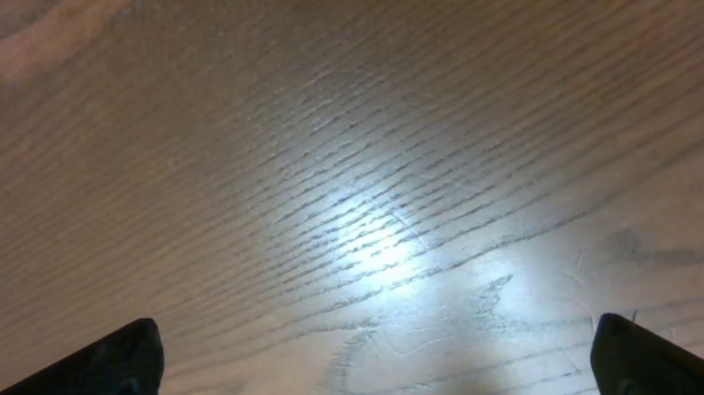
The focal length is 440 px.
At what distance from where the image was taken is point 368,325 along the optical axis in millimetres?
229

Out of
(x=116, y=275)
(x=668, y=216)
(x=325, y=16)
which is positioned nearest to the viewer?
(x=325, y=16)

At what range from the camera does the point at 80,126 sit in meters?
0.195

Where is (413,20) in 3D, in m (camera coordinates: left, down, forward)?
(-0.023, -0.067, 0.163)

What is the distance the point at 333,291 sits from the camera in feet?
0.725

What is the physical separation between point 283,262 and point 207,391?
10.8cm

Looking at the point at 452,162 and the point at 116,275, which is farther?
the point at 116,275

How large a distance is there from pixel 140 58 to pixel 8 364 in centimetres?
21.3

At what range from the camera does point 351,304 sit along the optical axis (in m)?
0.223

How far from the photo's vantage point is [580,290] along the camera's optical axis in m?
0.207

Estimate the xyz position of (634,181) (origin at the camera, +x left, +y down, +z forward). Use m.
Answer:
(-0.121, -0.007, 0.180)

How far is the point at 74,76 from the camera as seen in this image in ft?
0.608

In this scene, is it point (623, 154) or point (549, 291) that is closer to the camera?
point (623, 154)

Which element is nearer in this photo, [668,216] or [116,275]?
[668,216]

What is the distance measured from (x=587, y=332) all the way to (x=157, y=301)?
224mm

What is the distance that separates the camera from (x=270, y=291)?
225 mm

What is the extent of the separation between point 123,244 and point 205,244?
0.042 meters

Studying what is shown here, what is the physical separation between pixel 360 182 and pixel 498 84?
0.230 feet

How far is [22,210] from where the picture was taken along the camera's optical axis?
218 millimetres

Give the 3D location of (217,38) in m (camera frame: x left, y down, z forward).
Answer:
(0.052, -0.062, 0.173)

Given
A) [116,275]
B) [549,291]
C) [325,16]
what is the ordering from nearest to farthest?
[325,16], [549,291], [116,275]

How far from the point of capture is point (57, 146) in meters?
0.201

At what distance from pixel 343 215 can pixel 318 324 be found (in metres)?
0.067
